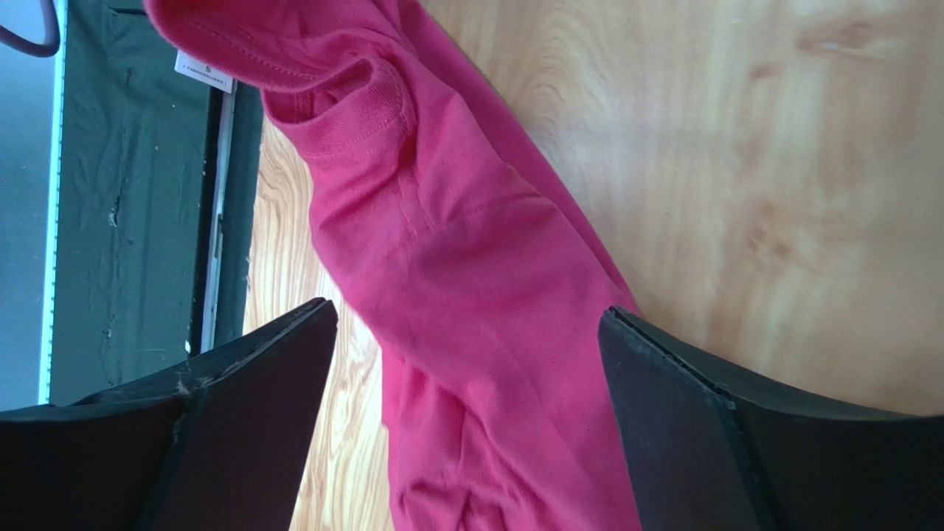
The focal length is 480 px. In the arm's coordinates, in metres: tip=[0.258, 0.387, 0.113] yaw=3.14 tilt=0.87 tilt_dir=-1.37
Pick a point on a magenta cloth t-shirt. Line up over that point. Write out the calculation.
Magenta cloth t-shirt: at (467, 260)
Spot straight below the gripper: (501, 295)
Offset right in the picture: about -0.016 m
Offset up in the picture: about 0.016 m
Picture right, in the arm's axes = (cos(yaw), sin(yaw)) = (cos(3.14), sin(3.14)) = (-1.000, 0.002)
Picture up, in the arm's axes = (-sin(yaw), cos(yaw)) = (-0.002, -1.000)
Move = offset right * picture right + offset up * picture up = -0.016 * (-1.000, 0.002) + 0.016 * (-0.002, -1.000) = (0.016, -0.016) m
New position = tip + move = (0.258, 0.387) + (0.016, -0.016) = (0.274, 0.371) m
Length of the move = sqrt(0.016^2 + (-0.016)^2) = 0.023 m
Already lined up (within 0.02 m)? 0.023 >= 0.02, so no
